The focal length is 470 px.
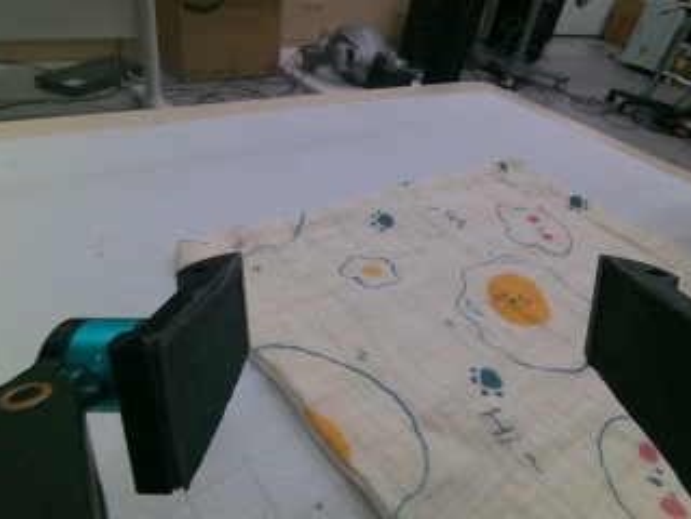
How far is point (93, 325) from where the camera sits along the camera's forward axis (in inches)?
3.11

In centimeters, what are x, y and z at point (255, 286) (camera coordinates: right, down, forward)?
(-4.1, 1.3, 22.2)

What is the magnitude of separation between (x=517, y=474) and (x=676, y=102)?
3.953 meters

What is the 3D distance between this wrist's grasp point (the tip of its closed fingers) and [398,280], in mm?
129

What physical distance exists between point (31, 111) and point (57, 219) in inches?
73.31

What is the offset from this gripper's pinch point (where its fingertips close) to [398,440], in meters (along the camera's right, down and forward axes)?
(0.003, 0.058, 0.055)

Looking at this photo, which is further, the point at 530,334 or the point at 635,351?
the point at 530,334

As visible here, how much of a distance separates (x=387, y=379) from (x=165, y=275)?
0.367 ft

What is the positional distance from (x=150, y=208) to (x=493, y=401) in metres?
0.200

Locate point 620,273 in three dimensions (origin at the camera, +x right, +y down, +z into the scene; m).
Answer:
(0.053, 0.003, 0.087)

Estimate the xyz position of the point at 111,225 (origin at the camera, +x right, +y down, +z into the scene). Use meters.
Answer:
(-0.118, -0.017, 0.243)

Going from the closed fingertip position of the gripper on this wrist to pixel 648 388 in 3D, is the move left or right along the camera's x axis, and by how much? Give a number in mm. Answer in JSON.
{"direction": "right", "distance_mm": 36}

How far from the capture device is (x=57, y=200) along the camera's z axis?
0.835ft

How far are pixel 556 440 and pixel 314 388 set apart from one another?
0.314 feet

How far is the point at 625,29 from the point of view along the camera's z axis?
14.486 ft

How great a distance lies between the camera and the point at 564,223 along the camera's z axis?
0.317 meters

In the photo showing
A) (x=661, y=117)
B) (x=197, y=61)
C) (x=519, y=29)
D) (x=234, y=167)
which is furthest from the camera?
(x=519, y=29)

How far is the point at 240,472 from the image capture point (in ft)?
0.498

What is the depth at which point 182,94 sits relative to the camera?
2.101m

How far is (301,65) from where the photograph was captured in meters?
2.538

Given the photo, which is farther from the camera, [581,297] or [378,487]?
[581,297]

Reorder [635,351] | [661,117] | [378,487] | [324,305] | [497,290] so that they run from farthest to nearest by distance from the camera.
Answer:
[661,117] → [497,290] → [324,305] → [378,487] → [635,351]

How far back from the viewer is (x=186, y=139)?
0.332m

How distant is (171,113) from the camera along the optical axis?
366 mm

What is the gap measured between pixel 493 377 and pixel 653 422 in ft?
0.410

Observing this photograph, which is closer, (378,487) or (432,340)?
(378,487)

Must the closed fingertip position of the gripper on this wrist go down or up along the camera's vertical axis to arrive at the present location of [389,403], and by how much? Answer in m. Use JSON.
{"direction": "down", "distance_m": 0.048}
